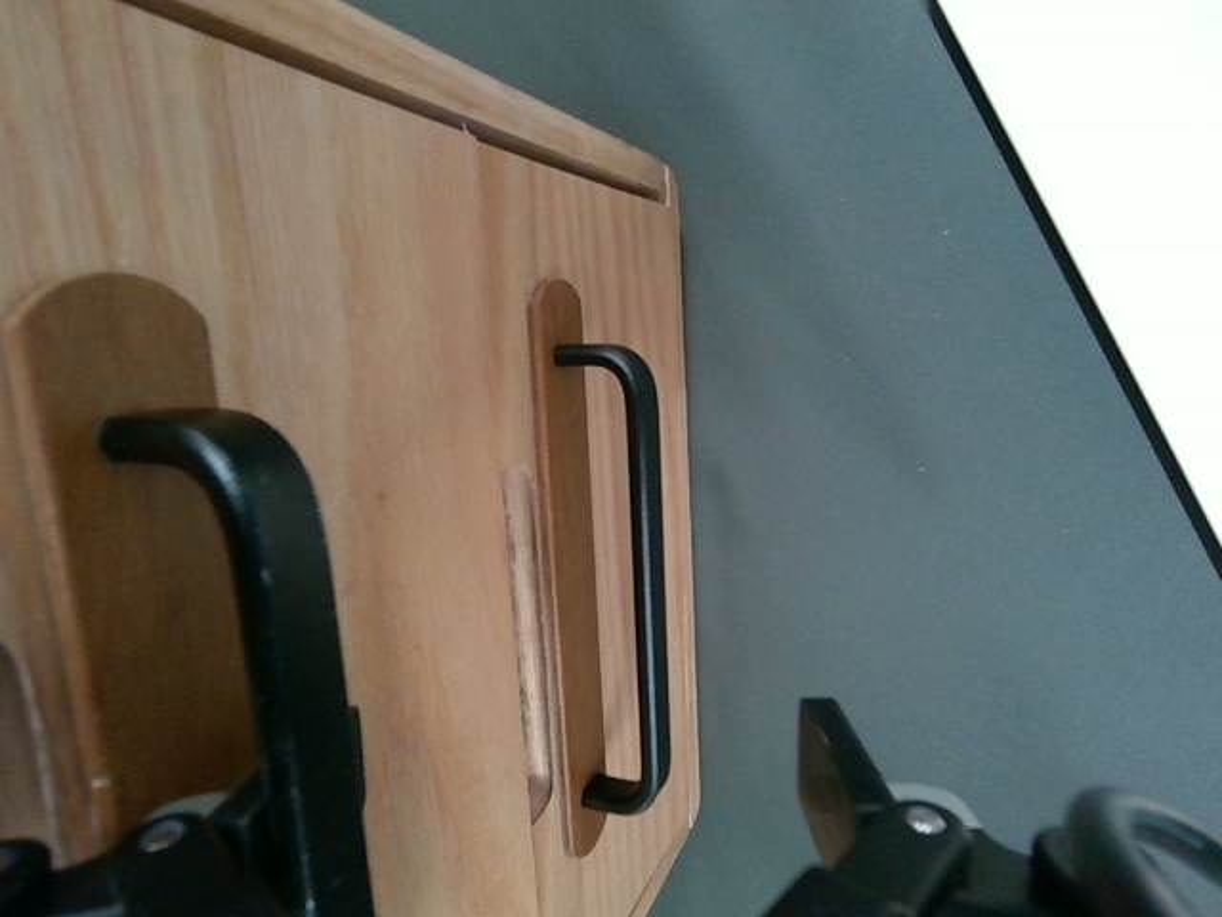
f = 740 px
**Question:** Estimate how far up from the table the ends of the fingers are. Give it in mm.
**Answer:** 227

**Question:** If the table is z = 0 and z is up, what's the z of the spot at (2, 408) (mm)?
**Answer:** 296

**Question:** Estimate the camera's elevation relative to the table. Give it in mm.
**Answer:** 348

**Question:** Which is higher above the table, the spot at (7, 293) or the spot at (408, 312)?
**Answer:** spot at (7, 293)

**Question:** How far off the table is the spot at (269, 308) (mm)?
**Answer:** 247

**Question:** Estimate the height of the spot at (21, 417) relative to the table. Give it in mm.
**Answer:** 294

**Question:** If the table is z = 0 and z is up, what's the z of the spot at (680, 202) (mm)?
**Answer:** 0

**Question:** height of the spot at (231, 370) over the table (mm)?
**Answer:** 258

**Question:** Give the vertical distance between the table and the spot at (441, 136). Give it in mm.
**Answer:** 185

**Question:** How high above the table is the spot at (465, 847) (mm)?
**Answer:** 206

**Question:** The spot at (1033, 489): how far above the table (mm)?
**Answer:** 0

